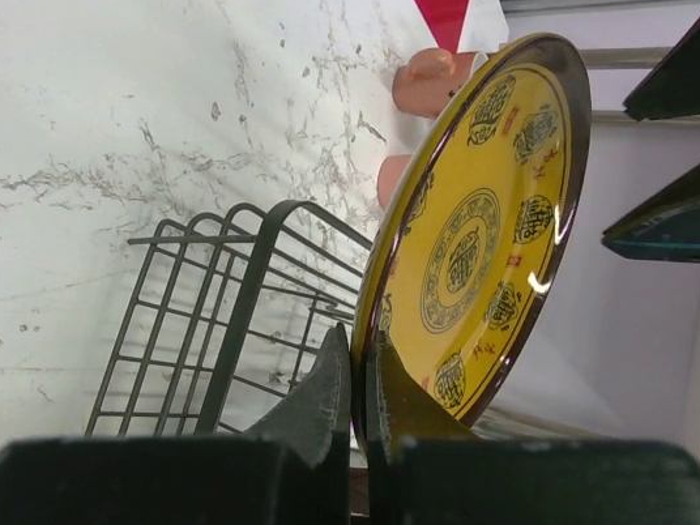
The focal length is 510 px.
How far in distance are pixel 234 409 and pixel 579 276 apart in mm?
556

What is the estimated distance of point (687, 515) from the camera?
0.100 feet

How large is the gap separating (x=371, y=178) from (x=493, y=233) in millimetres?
329

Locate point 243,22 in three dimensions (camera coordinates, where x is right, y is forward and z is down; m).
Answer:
(-0.070, 0.340, -0.159)

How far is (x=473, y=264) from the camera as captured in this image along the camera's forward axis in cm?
19.3

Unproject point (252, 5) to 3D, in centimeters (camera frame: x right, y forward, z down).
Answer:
(-6.5, 34.5, -17.2)

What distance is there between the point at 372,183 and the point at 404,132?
8.6cm

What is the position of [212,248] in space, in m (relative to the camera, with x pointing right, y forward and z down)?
(-0.092, 0.346, -0.009)

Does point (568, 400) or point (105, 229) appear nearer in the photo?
point (105, 229)

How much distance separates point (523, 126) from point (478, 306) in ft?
0.246

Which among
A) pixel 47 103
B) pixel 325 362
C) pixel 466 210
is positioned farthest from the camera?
pixel 47 103

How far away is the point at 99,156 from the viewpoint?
0.883 feet

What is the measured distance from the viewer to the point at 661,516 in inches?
1.20

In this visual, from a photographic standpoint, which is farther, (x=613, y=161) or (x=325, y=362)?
(x=613, y=161)

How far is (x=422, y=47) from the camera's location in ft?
1.889

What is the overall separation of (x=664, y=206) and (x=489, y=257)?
0.228ft

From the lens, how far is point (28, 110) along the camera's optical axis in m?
0.237

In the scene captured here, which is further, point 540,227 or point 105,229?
point 105,229

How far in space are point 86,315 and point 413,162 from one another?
22.6 centimetres

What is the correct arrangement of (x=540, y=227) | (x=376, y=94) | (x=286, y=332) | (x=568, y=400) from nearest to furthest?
(x=540, y=227), (x=286, y=332), (x=376, y=94), (x=568, y=400)

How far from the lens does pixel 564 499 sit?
0.031m

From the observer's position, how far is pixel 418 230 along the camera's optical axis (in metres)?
0.152

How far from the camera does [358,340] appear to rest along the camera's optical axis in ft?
0.397
